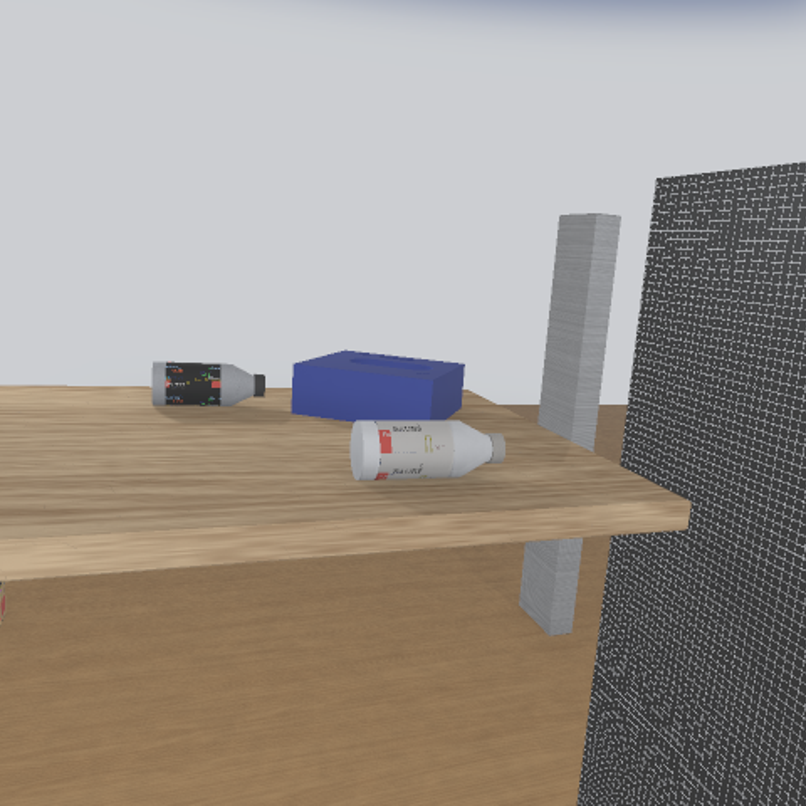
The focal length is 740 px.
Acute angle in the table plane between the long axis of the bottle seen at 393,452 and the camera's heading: 73 degrees
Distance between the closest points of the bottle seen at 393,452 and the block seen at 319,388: 0.150 m
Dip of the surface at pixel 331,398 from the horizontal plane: 90 degrees
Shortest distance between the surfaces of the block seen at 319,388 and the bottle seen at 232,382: 0.040 m
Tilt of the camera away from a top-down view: 79 degrees
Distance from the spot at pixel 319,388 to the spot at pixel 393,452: 0.282 m
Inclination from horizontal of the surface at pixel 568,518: 88 degrees
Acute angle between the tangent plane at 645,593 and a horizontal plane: 90 degrees
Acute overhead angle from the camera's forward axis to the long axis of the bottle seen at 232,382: 75 degrees
